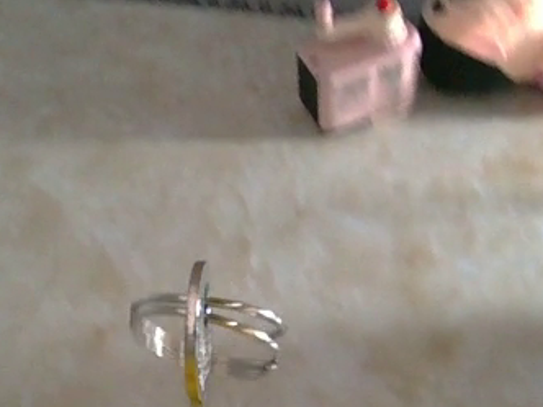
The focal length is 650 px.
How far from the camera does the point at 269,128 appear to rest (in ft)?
1.761

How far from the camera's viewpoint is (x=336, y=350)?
393 mm

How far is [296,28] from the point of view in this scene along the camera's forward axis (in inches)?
25.12

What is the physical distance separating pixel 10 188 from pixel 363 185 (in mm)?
268

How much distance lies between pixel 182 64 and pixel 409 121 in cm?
20.8

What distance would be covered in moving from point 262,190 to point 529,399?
226mm

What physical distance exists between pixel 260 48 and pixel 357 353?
32.9 cm

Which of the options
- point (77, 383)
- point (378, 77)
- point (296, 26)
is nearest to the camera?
point (77, 383)

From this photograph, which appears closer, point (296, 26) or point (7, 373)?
point (7, 373)

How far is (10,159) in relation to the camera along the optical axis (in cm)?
50.5

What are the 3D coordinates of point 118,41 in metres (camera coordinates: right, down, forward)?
(-0.147, -0.154, 0.621)

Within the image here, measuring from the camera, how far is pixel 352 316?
411mm

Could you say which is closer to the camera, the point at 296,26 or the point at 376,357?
the point at 376,357

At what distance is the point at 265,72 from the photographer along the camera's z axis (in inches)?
23.19

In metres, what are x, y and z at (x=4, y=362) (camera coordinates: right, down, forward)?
(-0.166, 0.098, 0.377)

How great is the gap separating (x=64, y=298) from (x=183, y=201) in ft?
0.380

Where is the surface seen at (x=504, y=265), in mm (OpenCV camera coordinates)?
(153, 42, 444)

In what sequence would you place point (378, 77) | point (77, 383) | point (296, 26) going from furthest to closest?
1. point (296, 26)
2. point (378, 77)
3. point (77, 383)

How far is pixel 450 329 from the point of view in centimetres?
40.7

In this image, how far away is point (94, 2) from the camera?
0.671m

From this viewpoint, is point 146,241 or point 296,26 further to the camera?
point 296,26

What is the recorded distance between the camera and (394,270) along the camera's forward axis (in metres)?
0.438

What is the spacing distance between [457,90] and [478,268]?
18.6cm
